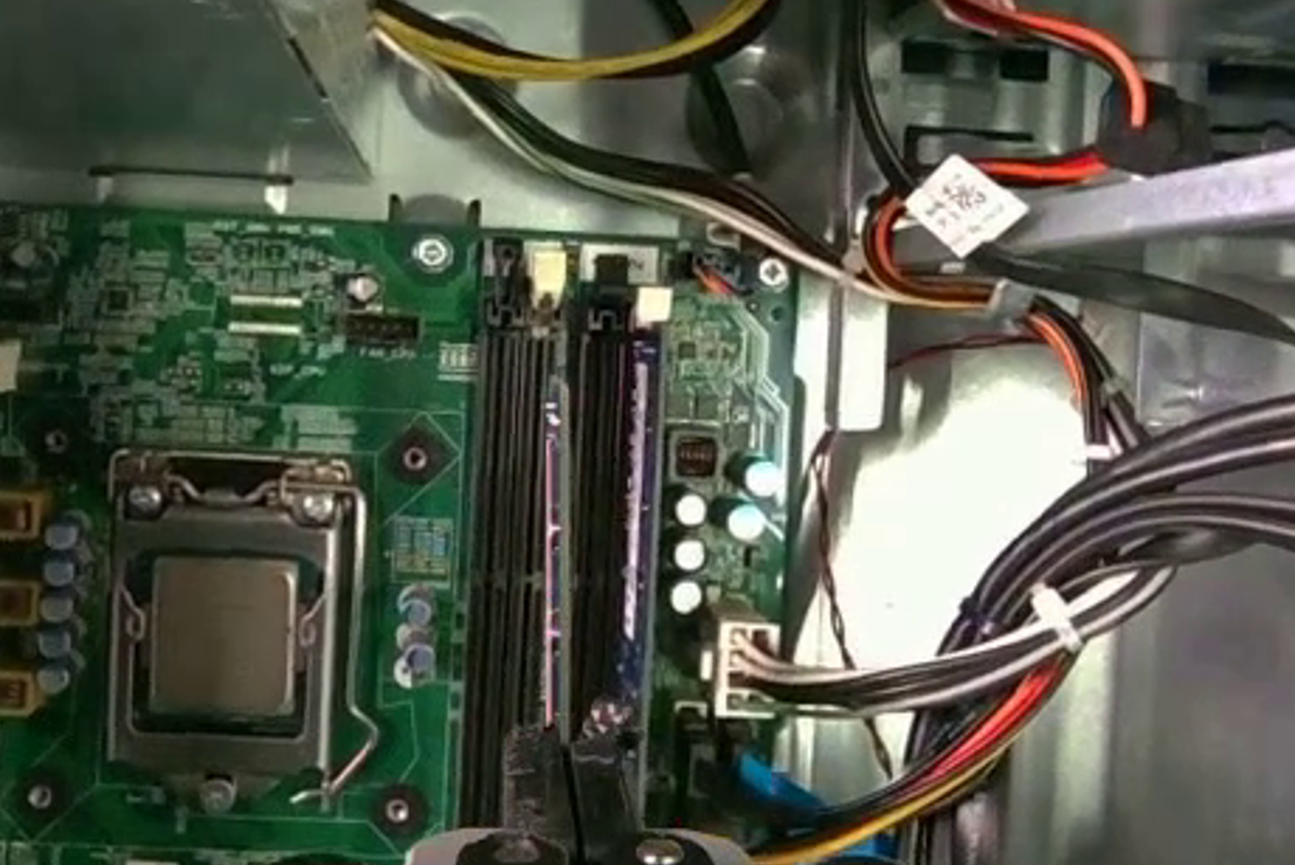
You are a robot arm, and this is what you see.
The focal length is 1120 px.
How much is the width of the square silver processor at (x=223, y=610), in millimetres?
About 29 millimeters.
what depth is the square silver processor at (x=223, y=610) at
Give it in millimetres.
About 229 millimeters.
